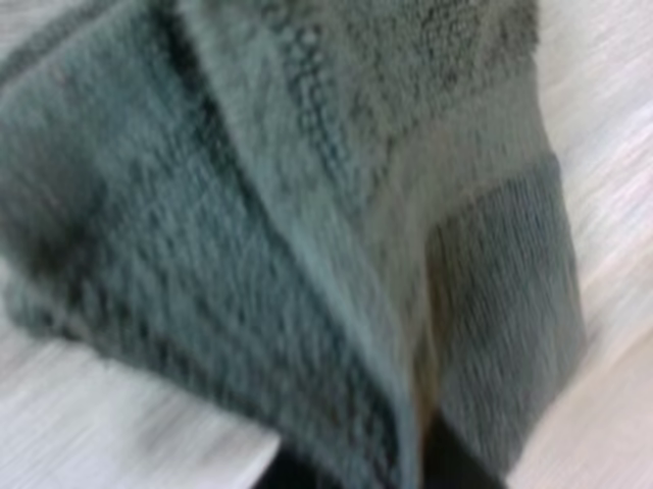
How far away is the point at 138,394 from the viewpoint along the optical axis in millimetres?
156

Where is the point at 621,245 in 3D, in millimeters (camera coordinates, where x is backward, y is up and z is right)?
(-225, 4, 101)

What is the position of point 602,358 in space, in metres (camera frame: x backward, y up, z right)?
(-0.224, -0.037, 0.094)

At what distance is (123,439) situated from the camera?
16.3 centimetres

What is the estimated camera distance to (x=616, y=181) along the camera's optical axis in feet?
0.704

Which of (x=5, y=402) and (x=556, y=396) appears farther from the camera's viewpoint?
(x=556, y=396)

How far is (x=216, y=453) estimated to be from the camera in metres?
0.177

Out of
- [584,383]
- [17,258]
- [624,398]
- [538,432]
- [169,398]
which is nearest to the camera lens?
[17,258]

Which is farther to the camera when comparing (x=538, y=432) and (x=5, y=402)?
(x=538, y=432)

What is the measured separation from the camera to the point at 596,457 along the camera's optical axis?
255 millimetres

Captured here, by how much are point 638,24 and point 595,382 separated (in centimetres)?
12.5

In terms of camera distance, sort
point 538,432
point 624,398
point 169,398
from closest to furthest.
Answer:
point 169,398 < point 538,432 < point 624,398

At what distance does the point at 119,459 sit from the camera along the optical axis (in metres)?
0.164

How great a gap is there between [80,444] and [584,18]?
0.186 metres

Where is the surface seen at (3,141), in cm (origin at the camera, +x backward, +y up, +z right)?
(-10.5, 1.9, -5.6)

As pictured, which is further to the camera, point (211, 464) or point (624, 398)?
point (624, 398)

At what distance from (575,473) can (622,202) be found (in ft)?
0.366

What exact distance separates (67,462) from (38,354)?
0.032 meters

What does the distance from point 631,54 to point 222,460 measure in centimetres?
17.8

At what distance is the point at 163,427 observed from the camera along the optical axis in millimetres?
167

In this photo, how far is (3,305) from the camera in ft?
0.347

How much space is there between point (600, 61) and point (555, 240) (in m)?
0.074

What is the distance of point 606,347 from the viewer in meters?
0.230
